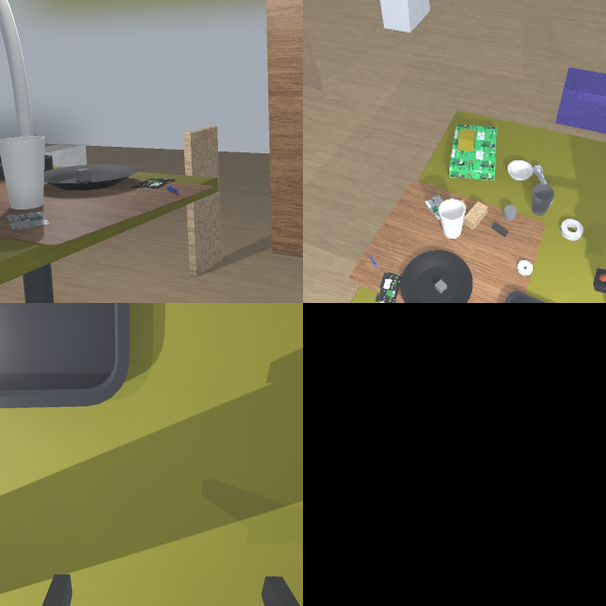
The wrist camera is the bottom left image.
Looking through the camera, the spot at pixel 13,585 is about 30.3 cm away.
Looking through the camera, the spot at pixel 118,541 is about 30.5 cm away.
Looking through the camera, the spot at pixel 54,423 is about 25.9 cm away.
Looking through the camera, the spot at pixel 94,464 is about 27.6 cm away.
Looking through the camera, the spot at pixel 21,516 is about 28.1 cm away.
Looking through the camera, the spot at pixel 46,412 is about 25.5 cm away.
